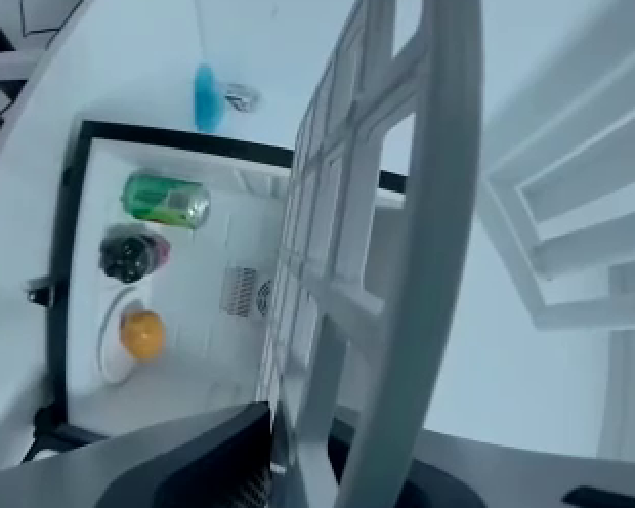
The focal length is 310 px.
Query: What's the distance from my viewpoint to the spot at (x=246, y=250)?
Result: 0.533 m.
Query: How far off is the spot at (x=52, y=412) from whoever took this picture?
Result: 0.302 m.
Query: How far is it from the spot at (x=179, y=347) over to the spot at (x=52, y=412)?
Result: 0.246 m.
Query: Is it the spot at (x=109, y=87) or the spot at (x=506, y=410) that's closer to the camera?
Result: The spot at (x=109, y=87).
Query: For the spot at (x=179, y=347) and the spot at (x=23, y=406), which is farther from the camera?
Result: The spot at (x=179, y=347).
